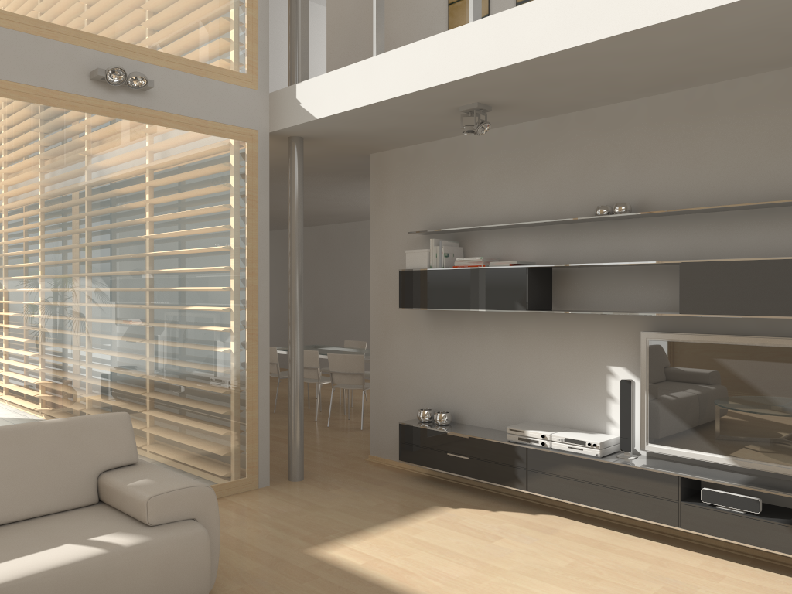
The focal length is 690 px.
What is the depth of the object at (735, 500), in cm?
370.5
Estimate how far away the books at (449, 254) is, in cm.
522.2
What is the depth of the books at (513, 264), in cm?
481.7
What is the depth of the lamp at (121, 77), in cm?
434.0
